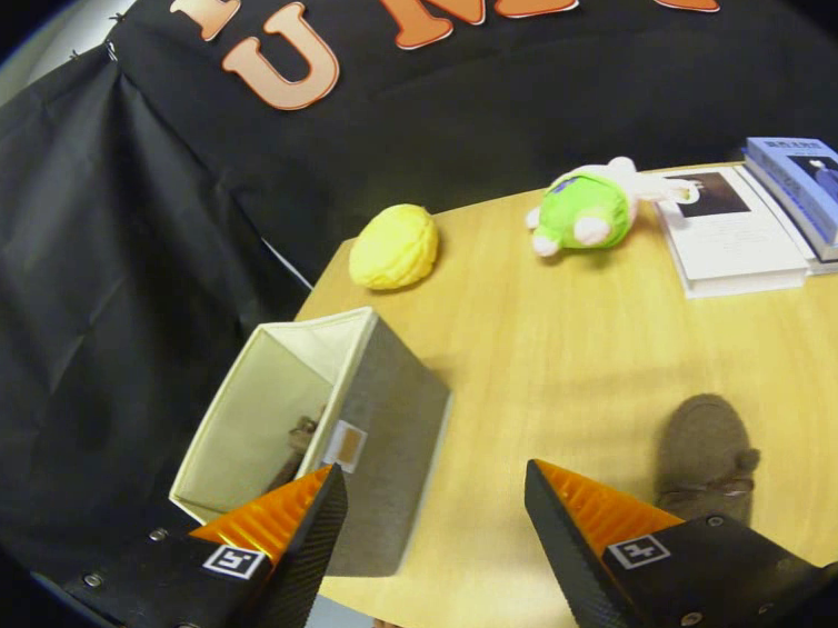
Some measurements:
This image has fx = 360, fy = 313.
Roughly where is the yellow lemon-shaped toy relative to the camera, in centimetres? Use x right, y up, z forward for the axes and give x, y, z.

(-6.1, 13.3, 57.4)

so where's the white book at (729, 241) relative to the camera? x, y, z please, in centimetres, axes x right, y up, z forward.

(35.9, 10.7, 32.2)

how far is the fuzzy brown slipper from the camera along each axis (x right, y up, z forward)? give three numbers in centimetres.

(20.9, -12.0, 19.5)

